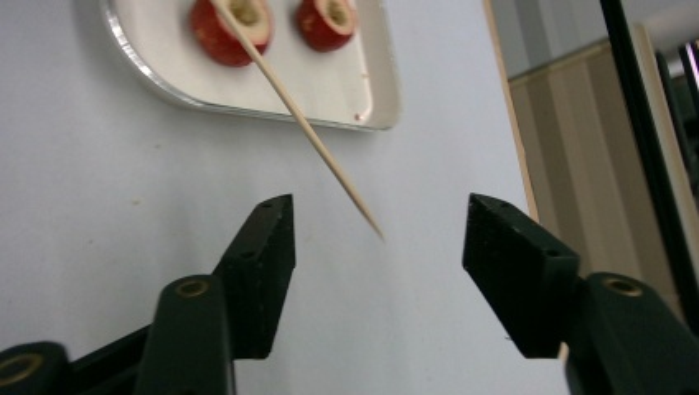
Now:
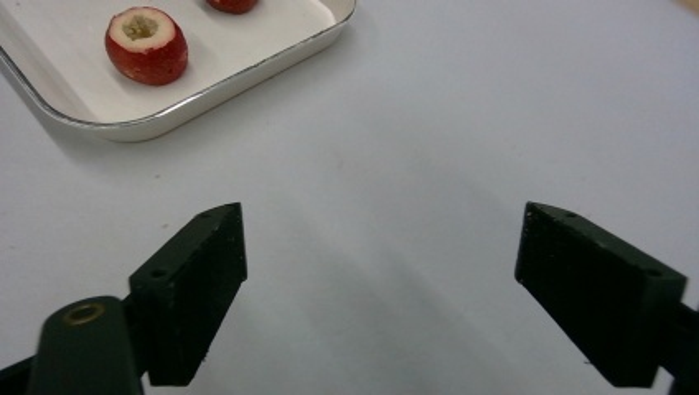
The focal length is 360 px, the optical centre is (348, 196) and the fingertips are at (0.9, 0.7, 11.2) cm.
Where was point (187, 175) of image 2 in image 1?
[183, 163]
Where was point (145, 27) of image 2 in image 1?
[242, 8]
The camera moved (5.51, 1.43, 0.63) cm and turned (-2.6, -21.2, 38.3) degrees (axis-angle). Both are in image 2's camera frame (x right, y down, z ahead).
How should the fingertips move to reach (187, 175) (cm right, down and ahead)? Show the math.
Same point in image 1: (183, 163)
Lens distortion: small
With the camera's turn undone = (183, 163) rotated by (2.6, 21.2, -38.3) degrees = (326, 210)
Disparity in x = 326 - 187 = 139 px
Pixels from centre = 326 - 348 = -22 px
Depth = (focal length * move right - pixels from centre * move ahead) / disparity = (360 * 5.51 - (-22) * 0.63) / 139 = (1983.6 - (-13.86)) / 139 = 1997.46 / 139 = 14.4 cm
Right of the camera = (x - centre x) * depth / focal length = (187 - 348) * 14.4 / 360 = -6.4 cm
Down from the camera = (y - centre y) * depth / focal length = (175 - 196) * 14.4 / 360 = -0.8 cm
Offset = (right, down, depth) - fingertips = (-6.4, -0.8, 14.4) - (0.9, 0.7, 11.2) = (-7.3, -1.5, 3.2) cm
Between the fingers? no
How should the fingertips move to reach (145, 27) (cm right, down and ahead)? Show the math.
Same point in image 1: (242, 8)
Lens distortion: small
With the camera's turn undone = (242, 8) rotated by (2.6, 21.2, -38.3) degrees = (277, 64)
Disparity in x = 277 - 145 = 132 px
Pixels from centre = 277 - 348 = -71 px
Depth = (focal length * move right - pixels from centre * move ahead) / disparity = (360 * 5.51 - (-71) * 0.63) / 132 = (1983.6 - (-44.73)) / 132 = 2028.33 / 132 = 15.4 cm
Right of the camera ≈ -8.9 cm
Down from the camera ≈ -7.3 cm
Offset = (right, down, depth) - fingertips = (-8.9, -7.3, 15.4) - (0.9, 0.7, 11.2) = (-9.8, -8.0, 4.2) cm
Between the fingers? no
